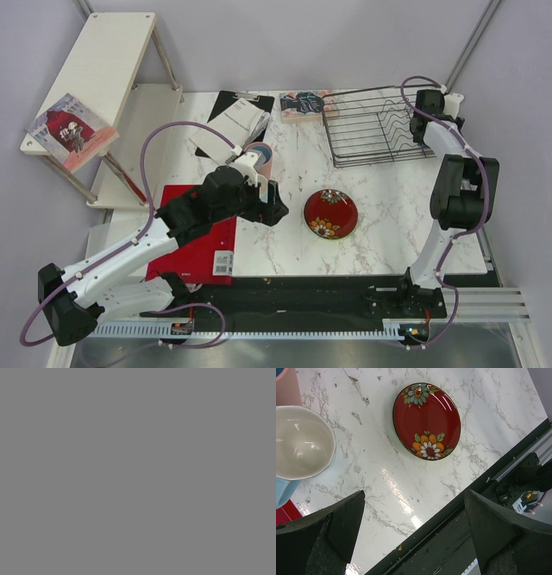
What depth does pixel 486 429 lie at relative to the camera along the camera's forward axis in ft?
1.470

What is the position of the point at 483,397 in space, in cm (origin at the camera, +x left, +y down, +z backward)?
(-18.3, -19.4, -45.1)

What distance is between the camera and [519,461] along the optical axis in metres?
0.486

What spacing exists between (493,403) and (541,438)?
21.6cm

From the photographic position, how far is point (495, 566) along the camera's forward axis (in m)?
0.091

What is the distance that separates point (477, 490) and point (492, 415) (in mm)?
205

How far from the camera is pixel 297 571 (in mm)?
69

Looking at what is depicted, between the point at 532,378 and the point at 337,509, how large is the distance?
0.682 meters

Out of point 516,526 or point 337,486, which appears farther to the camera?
point 337,486

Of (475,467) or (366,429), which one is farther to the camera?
(475,467)

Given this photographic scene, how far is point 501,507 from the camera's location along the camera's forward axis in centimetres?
10.1

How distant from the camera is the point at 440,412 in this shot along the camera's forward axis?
378 millimetres

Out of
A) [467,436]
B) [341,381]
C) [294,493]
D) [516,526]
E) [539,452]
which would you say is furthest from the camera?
[539,452]

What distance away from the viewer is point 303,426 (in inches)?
8.79

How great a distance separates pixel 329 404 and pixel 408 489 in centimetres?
21.2

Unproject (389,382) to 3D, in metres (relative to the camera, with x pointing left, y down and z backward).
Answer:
(0.050, -0.182, -0.354)

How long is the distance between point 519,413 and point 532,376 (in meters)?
0.146

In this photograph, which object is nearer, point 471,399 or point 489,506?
point 489,506

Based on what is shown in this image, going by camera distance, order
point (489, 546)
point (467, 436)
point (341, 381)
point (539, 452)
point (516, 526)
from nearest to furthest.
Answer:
point (516, 526)
point (489, 546)
point (341, 381)
point (467, 436)
point (539, 452)

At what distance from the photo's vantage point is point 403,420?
0.337m

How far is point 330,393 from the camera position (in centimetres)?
30.9

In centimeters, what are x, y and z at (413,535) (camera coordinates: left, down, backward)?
(0.2, 13.1, -35.4)

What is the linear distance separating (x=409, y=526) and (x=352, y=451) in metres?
0.182
